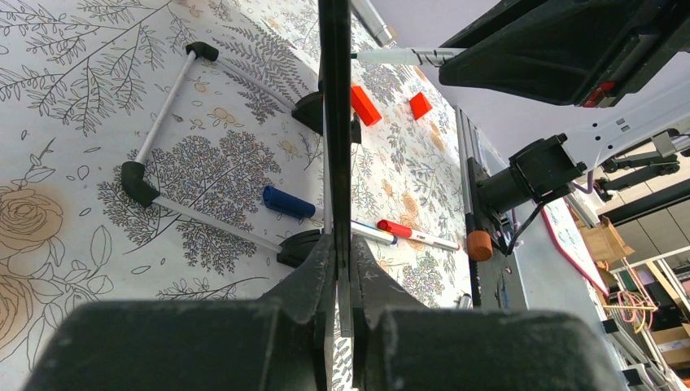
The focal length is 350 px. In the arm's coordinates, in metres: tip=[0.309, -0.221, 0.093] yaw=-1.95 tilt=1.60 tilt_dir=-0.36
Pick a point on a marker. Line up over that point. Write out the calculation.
Marker: at (399, 230)
Spot straight below the gripper: (242, 309)
Offset right in the image ~ 0.139 m
Offset up in the image ~ 0.121 m
Image right, in the arm's axes = (cos(yaw), sin(yaw)) = (cos(-1.95), sin(-1.95)) = (-0.370, -0.929)
Image up, in the arm's axes = (-sin(yaw), cos(yaw)) = (0.929, -0.370)
Move = offset right * image right + offset up * image up = 0.139 * (-0.370, -0.929) + 0.121 * (0.929, -0.370) = (0.061, -0.174) m
New position = tip + move = (0.309, -0.221) + (0.061, -0.174) = (0.370, -0.395) m
Distance to move = sqrt(0.061**2 + (-0.174)**2) = 0.184 m
Already lined up (within 0.02 m)? 0.184 >= 0.02, so no
